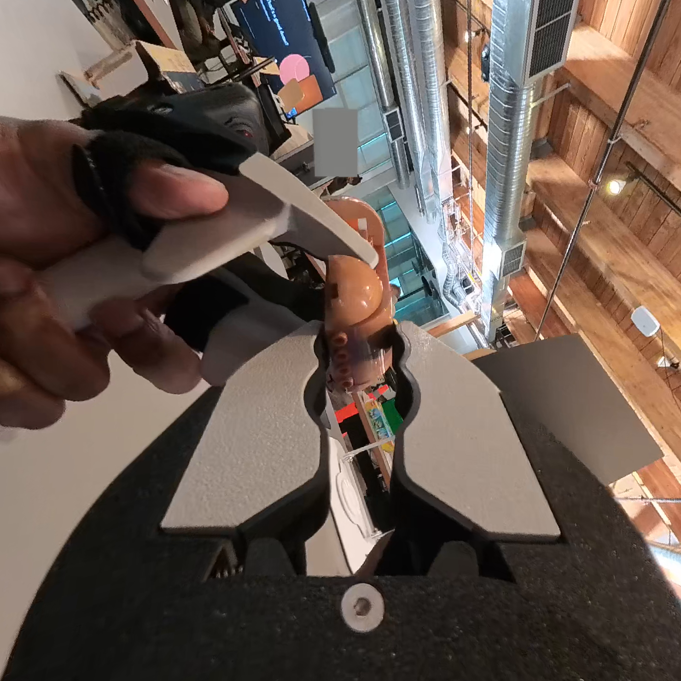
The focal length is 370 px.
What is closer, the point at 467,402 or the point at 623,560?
the point at 623,560

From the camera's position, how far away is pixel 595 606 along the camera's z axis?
0.167 feet

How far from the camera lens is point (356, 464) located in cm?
193.9

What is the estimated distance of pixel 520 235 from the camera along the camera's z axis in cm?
434.0

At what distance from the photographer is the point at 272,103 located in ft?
7.305

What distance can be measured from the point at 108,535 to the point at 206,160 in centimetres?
11.6

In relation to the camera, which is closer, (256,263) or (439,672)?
(439,672)

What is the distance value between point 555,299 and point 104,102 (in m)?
5.408

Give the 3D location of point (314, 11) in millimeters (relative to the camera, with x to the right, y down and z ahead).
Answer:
(-323, -4411, 5142)

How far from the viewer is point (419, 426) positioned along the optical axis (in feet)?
0.272

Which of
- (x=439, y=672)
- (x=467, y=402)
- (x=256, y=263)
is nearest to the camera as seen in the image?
(x=439, y=672)

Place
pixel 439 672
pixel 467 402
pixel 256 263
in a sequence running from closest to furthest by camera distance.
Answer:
1. pixel 439 672
2. pixel 467 402
3. pixel 256 263

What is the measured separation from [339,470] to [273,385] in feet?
1.923

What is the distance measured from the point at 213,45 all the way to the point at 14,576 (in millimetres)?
4715

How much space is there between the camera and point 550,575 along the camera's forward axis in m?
0.055

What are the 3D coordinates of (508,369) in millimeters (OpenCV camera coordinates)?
(328, 59, 699)

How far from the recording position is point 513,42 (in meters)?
2.476

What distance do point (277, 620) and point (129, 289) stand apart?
0.445 ft

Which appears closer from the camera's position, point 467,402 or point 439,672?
point 439,672

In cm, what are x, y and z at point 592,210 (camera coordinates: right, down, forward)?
(258.0, -131.9, 365.8)

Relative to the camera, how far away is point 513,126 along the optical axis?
303.9cm

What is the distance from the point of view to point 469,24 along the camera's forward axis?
153.96 inches

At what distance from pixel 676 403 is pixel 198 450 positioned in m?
5.262
